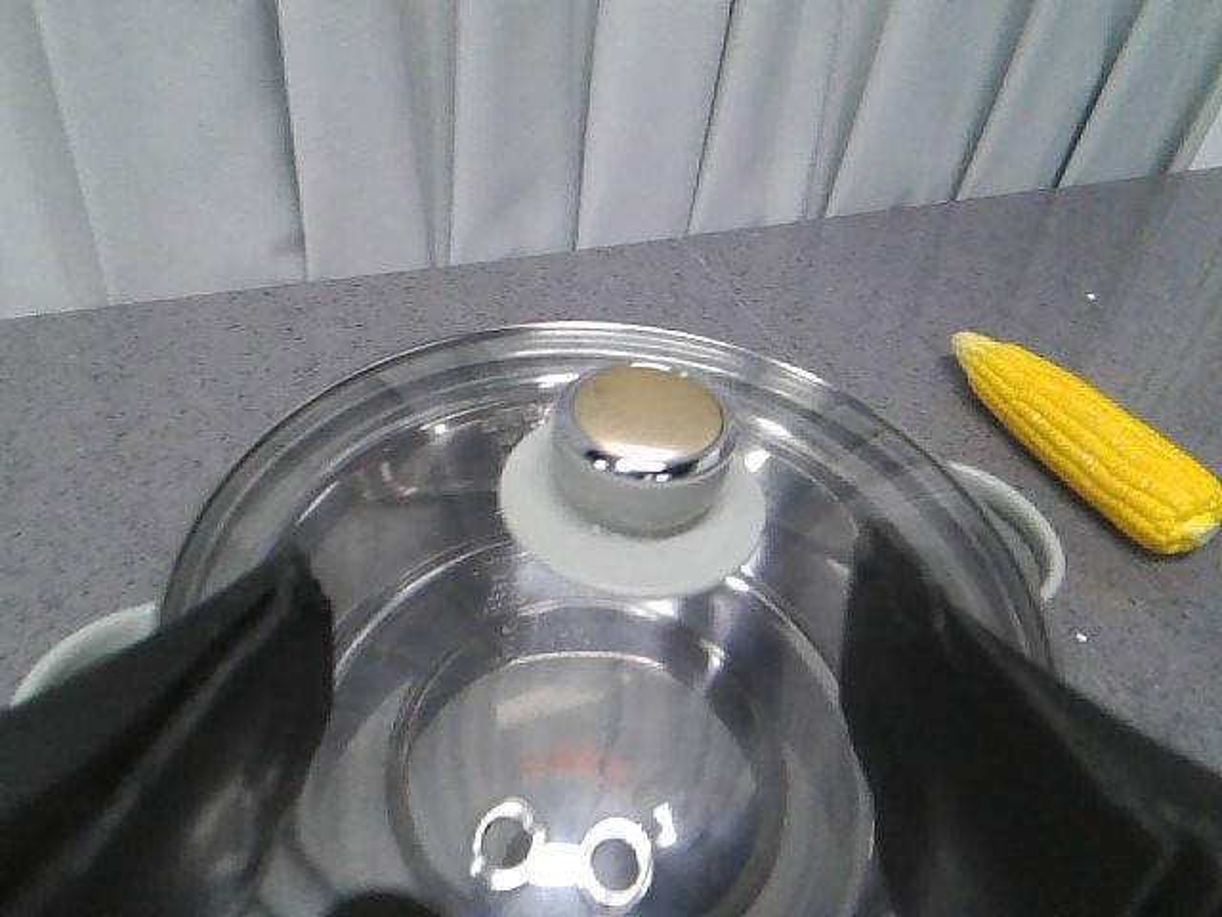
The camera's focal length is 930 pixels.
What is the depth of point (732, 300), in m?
0.647
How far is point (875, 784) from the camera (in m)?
0.101
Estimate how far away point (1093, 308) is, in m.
0.683
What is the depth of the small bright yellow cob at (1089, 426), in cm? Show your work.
Physical size: about 4.8 cm
Endpoints: (1056, 472), (1110, 400)
Size in the image = sqrt((1110 - 1056)^2 + (472 - 400)^2) = 90 px
Depth = focal length * physical size / size in the image = 930 * 4.8 / 90 = 49.6 cm
